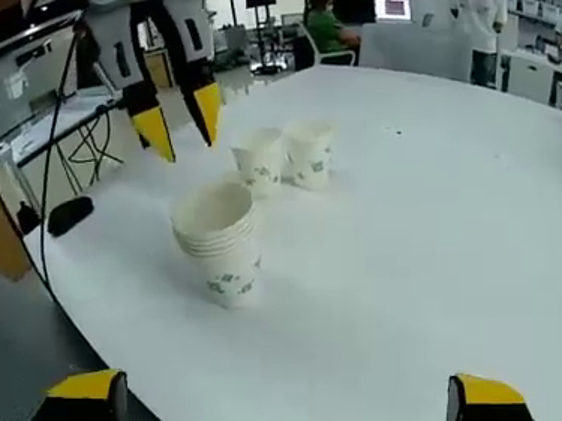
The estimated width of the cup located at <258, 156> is six centimetres.
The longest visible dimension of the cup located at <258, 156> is nine centimetres.
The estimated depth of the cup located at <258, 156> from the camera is forty centimetres.
